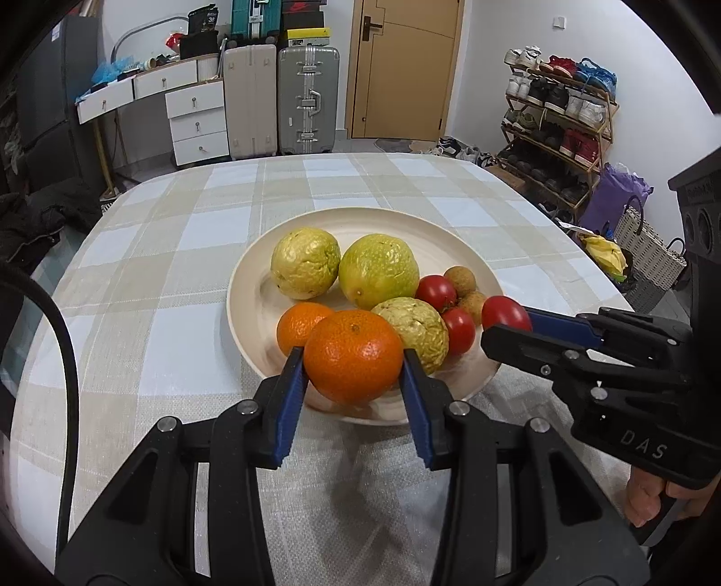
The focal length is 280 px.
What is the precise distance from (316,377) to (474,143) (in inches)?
126.34

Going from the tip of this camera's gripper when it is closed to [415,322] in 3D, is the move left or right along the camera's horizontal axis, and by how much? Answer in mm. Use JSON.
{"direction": "right", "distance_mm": 31}

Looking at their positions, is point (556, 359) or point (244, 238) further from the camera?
point (244, 238)

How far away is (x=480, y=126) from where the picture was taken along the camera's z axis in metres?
2.381

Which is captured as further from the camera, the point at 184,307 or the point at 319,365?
the point at 184,307

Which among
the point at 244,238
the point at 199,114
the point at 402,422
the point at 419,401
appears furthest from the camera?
the point at 199,114

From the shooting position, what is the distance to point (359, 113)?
8.344 ft

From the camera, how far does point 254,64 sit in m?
1.280

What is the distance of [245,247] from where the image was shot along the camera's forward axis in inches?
10.38

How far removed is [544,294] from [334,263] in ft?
0.738

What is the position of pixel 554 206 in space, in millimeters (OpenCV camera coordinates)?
(1273, -486, 1369)

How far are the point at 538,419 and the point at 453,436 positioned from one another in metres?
0.029

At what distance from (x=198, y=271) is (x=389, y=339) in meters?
0.208

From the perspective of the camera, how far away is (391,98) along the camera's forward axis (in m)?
2.512

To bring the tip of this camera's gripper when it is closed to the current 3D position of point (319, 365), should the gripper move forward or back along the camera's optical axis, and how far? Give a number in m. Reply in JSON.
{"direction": "back", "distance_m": 0.028}

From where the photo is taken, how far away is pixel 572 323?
0.384 ft

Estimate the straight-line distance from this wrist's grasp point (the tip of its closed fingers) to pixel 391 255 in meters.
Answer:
0.066

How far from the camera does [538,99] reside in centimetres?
124.1

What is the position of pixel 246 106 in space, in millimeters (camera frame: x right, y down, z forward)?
(-712, -1171, 1471)

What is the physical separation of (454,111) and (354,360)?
3.596 metres

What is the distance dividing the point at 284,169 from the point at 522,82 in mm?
2119

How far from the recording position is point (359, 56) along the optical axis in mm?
2067

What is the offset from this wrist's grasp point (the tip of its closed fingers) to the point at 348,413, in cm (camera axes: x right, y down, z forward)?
(-0.2, 3.6, 0.9)

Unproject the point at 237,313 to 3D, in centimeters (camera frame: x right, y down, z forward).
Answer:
(-7.9, 2.0, 17.7)

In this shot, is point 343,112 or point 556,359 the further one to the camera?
point 343,112

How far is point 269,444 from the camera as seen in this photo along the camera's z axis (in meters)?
0.066

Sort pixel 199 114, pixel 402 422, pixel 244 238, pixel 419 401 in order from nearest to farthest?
pixel 419 401
pixel 402 422
pixel 244 238
pixel 199 114
